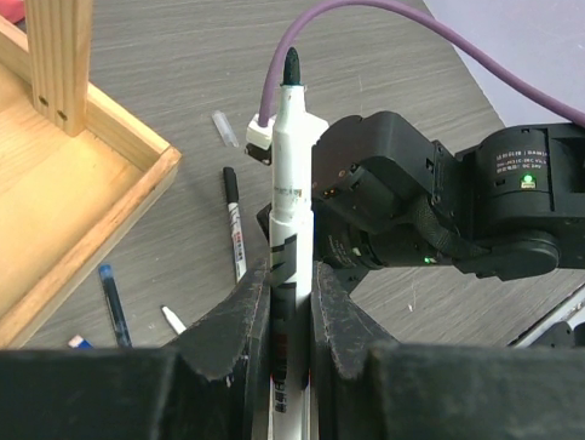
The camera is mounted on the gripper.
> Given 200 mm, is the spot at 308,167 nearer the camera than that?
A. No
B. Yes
B
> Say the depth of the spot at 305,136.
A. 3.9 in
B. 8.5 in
A
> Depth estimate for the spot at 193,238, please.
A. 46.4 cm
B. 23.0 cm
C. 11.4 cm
A
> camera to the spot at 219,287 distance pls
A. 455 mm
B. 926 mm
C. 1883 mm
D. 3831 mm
A
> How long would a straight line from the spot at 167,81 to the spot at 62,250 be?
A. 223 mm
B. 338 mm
A
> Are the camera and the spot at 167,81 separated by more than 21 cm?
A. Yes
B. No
A
